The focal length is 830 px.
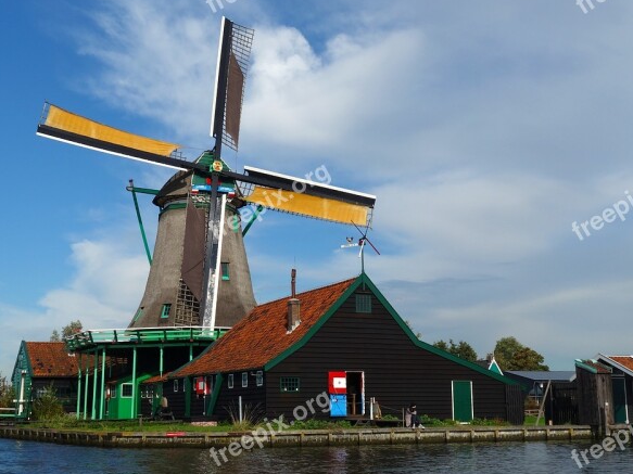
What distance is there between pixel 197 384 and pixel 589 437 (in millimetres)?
19006

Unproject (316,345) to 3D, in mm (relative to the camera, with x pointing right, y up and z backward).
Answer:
(-4, -4955, -37754)

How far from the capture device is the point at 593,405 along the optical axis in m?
38.6

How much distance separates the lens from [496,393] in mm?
40706

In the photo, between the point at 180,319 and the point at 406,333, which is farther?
the point at 180,319

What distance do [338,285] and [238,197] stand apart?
41.0ft

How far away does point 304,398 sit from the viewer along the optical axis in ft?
122

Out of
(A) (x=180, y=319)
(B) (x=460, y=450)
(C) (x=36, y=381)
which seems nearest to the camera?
(B) (x=460, y=450)

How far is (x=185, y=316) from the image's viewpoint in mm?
48332

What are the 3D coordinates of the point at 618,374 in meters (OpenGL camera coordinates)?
(14.93, -6.83, -41.37)

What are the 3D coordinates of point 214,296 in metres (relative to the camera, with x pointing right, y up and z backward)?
(-5.91, -3.46, -47.79)

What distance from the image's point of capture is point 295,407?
36.9 meters

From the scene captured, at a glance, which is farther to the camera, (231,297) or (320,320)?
(231,297)

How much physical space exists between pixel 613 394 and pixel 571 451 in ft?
35.2

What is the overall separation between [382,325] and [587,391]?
32.8ft

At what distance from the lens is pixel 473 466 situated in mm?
26458

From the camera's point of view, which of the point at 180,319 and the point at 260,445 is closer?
the point at 260,445

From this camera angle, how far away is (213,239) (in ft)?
159

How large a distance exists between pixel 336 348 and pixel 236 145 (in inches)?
745

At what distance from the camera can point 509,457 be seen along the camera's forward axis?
1161 inches

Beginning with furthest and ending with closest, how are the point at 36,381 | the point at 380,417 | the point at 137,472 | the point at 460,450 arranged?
the point at 36,381
the point at 380,417
the point at 460,450
the point at 137,472

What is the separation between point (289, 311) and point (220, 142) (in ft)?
49.8

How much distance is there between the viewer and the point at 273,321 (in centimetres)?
4304
